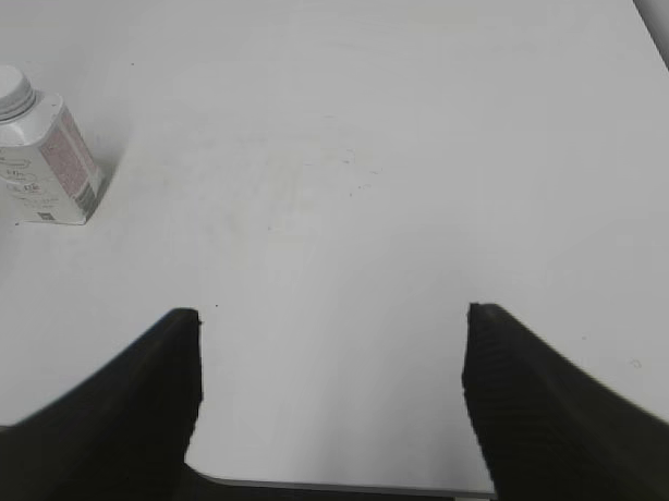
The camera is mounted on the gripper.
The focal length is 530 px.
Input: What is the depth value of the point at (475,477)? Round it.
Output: roughly 13 inches
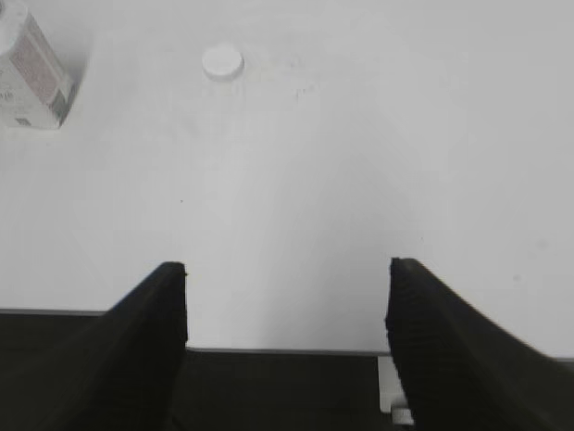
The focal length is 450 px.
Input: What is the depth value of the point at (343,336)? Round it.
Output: roughly 13 inches
